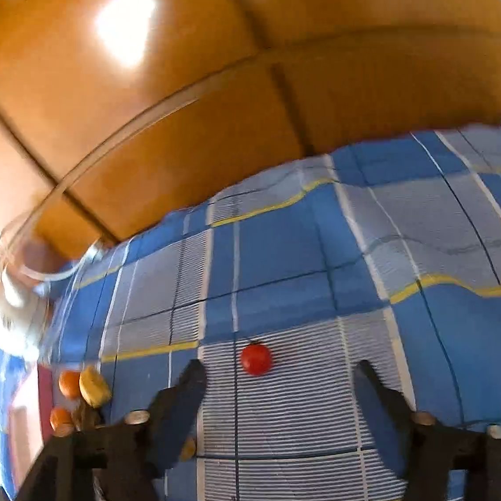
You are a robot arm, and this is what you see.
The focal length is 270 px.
estimated width of the cherry tomato at (256, 361): 2.5 cm
farthest of the cherry tomato at (256, 361) and the small yellow fruit at (95, 389): the small yellow fruit
